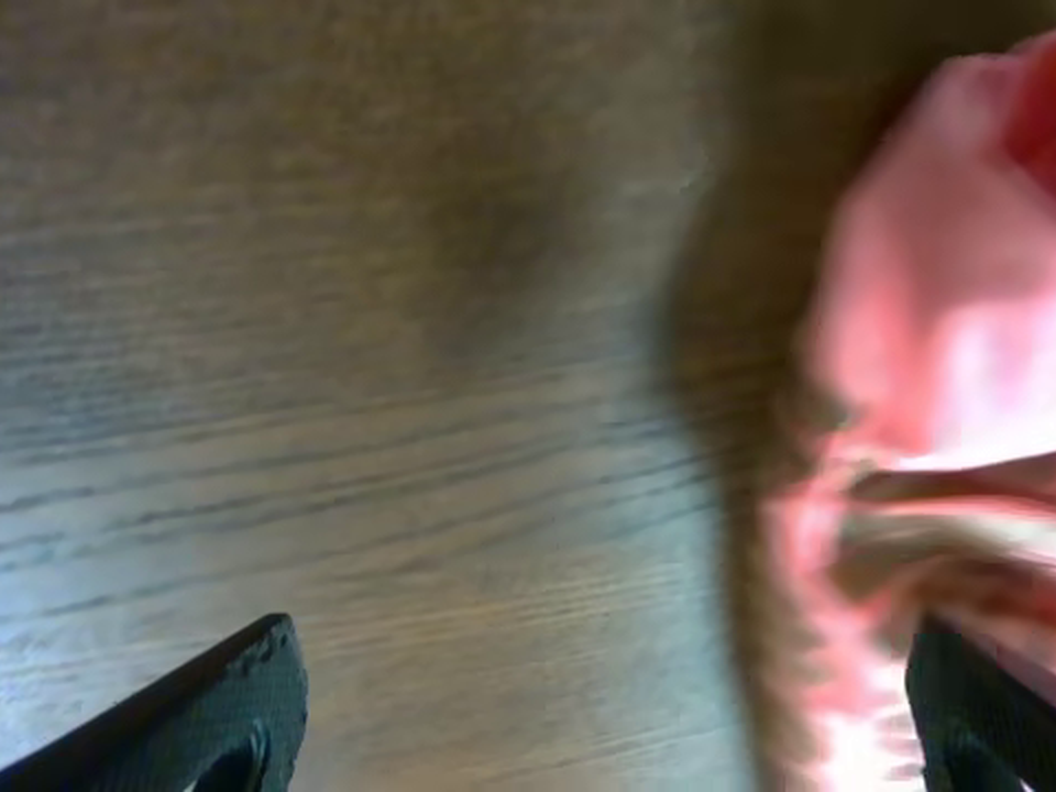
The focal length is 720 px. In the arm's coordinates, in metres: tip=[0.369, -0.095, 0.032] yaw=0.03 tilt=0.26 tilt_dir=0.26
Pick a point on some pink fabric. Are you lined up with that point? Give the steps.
Pink fabric: pixel (1017, 284)
Where the gripper would land: (548, 489)
Error right in the picture ≈ 0.074 m
Error up in the picture ≈ 0.041 m
Picture right, in the arm's axes = (cos(yaw), sin(yaw)) = (cos(0.03), sin(0.03)) = (1.000, 0.030)
Picture up, in the arm's axes = (-sin(yaw), cos(yaw)) = (-0.030, 1.000)
Move = error right × picture right + error up × picture up = 0.074 × (1.000, 0.030) + 0.041 × (-0.030, 1.000) = (0.073, 0.043) m
Goal = tip + move = (0.369, -0.095) + (0.073, 0.043) = (0.442, -0.052) m
Length of the move = √(0.073² + 0.043²) = 0.085 m
Lined up (within 0.02 m)? 0.085 ≥ 0.02, so no
